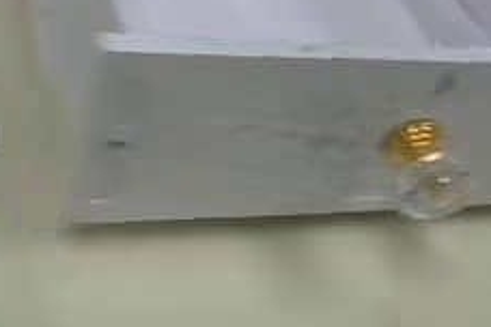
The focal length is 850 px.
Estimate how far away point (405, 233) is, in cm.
21.4
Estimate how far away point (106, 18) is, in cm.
17.5
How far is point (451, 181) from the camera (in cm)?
19.8
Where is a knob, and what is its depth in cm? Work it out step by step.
Position in the image: (436, 179)
Edges: (399, 177), (456, 159)
Size in pixels = sqrt((456 - 399)^2 + (177 - 159)^2) = 60 px
Actual size: about 1.4 cm
Depth = focal length * actual size / size in pixels = 850 * 1.4 / 60 = 19.8 cm
